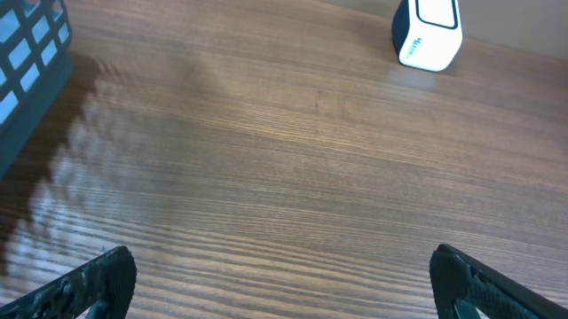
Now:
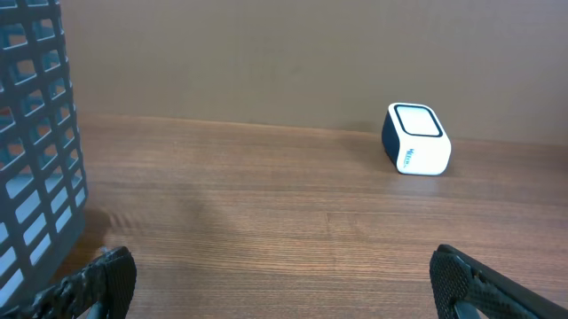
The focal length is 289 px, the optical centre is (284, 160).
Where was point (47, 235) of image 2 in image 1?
[34, 64]
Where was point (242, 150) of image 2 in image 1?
[240, 14]
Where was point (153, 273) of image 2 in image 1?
[144, 120]
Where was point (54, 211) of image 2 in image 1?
[37, 41]
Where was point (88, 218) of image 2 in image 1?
[76, 61]
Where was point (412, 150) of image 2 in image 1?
[419, 39]
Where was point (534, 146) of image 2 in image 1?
[548, 58]
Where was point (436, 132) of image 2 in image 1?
[451, 23]
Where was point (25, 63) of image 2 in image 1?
out of view
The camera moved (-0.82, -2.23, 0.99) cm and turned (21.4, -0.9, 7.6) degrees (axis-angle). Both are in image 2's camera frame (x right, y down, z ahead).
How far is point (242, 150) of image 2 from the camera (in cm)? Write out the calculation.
In image 1: (240, 14)
Lens distortion: small
Corrected for the turn = (240, 14) rotated by (-21.4, 0.9, -7.6) degrees = (239, 138)
Parallax in y = 138 − 150 = -12 px
Pixels from centre = 138 − 160 = -22 px
Depth = (focal length × move down − pixels from centre × move ahead) ÷ parallax = (289 × (-2.23) − (-22) × 0.99) ÷ (-12) = (-644.47 − (-21.78)) ÷ (-12) = -622.69 ÷ (-12) = 51.9 cm
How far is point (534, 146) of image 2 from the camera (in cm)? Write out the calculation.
In image 1: (548, 58)
Lens distortion: small
Corrected for the turn = (548, 58) rotated by (-21.4, 0.9, -7.6) degrees = (528, 137)
Parallax in y = 137 − 146 = -9 px, too small to triangulate
Depth by eye ≈ 64.4 cm
